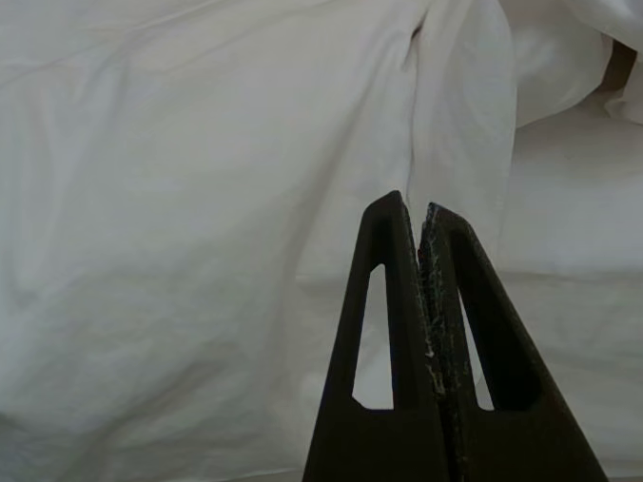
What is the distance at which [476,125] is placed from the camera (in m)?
0.256

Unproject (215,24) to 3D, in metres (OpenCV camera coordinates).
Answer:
(-0.051, -0.107, 0.308)

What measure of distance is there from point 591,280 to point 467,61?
11.5cm

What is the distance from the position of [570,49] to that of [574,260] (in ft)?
0.330

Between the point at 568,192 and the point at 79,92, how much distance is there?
23.3cm

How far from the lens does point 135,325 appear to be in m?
0.241

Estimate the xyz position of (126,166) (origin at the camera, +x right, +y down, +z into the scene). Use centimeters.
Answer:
(-7.2, -2.7, 23.4)

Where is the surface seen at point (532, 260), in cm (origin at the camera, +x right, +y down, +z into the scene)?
(9.9, 0.9, 27.9)

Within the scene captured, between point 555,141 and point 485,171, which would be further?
point 555,141

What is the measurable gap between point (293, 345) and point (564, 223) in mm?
146

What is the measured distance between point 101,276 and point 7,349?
0.163ft

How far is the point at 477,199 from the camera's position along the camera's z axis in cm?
26.5

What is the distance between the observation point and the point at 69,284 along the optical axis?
0.756 ft

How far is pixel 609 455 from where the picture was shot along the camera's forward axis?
0.315m

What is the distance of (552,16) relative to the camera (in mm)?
265

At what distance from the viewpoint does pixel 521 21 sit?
262 mm

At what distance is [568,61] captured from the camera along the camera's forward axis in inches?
11.40

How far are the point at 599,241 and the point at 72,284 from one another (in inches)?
8.88

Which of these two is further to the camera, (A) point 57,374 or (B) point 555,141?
(B) point 555,141

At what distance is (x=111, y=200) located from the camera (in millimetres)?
229
